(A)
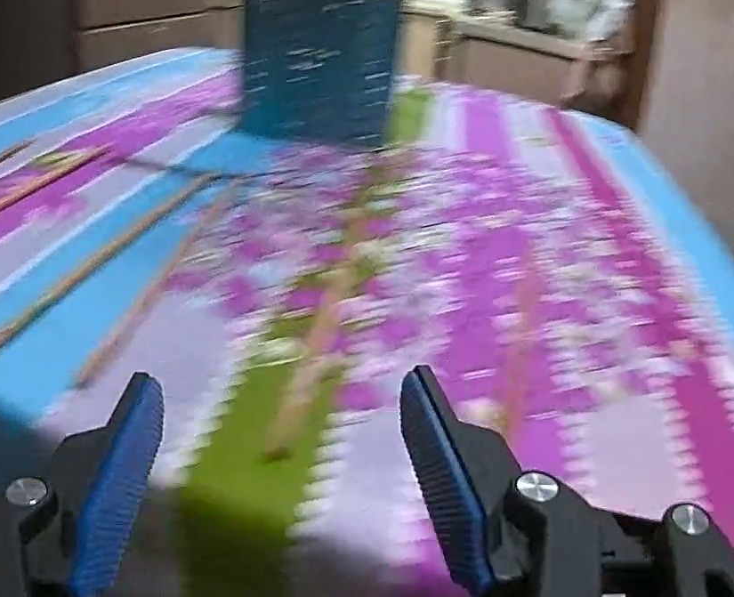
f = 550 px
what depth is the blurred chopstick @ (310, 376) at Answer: approx. 22.4 cm
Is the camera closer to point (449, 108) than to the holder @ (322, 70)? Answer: no
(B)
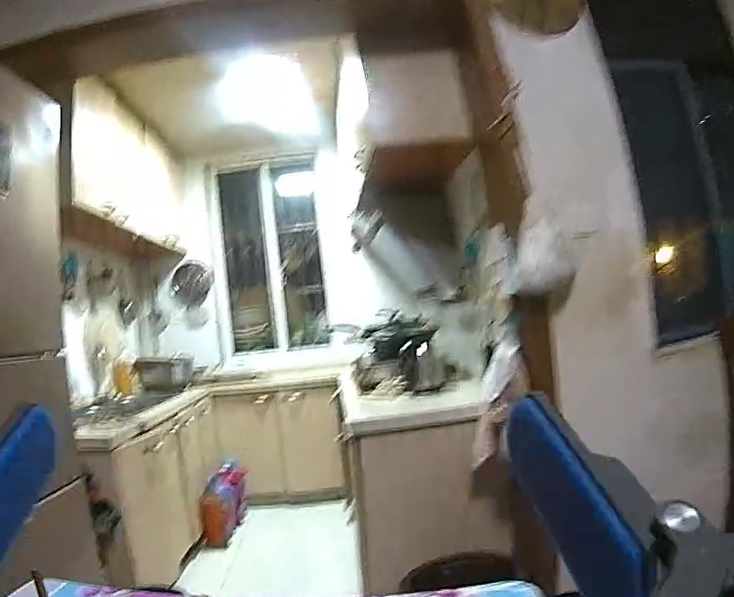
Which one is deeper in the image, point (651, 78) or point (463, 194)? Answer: point (463, 194)
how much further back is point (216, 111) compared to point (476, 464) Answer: approx. 127.2 cm
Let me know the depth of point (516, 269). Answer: approx. 146.4 cm
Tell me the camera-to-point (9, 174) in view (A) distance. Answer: approx. 34.5 cm
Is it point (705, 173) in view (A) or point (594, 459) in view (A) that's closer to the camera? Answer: point (594, 459) in view (A)
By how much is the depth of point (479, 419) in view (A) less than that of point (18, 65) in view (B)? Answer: 124.9 cm
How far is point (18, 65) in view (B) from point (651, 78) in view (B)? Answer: approx. 222.6 cm
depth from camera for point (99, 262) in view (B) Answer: approx. 284.8 cm
